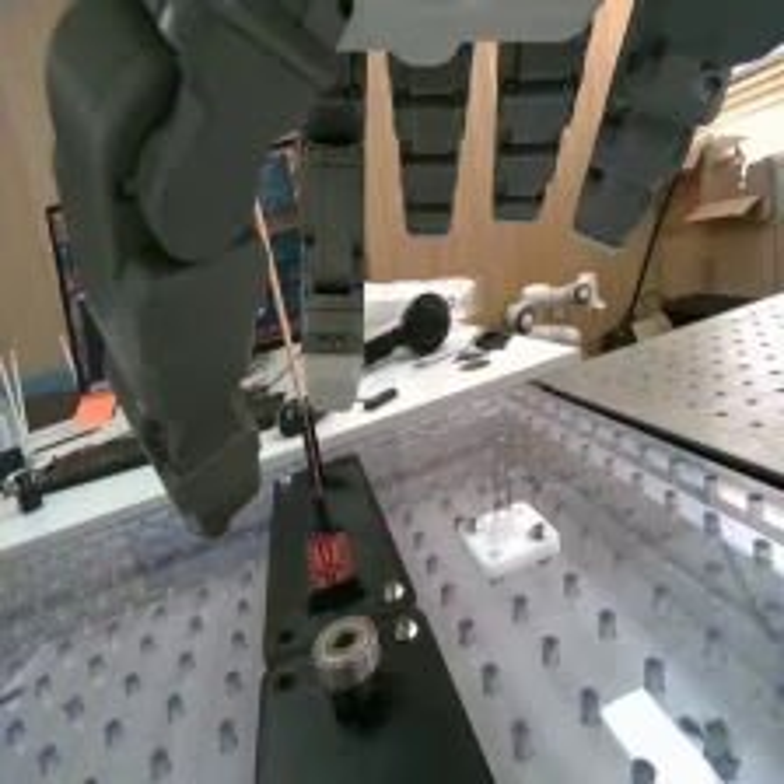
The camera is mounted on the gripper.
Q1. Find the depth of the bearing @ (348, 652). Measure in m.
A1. 0.163 m

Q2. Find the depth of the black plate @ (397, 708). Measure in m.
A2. 0.160 m

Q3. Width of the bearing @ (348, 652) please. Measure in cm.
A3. 2.3 cm

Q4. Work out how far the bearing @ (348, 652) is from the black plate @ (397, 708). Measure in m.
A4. 0.021 m

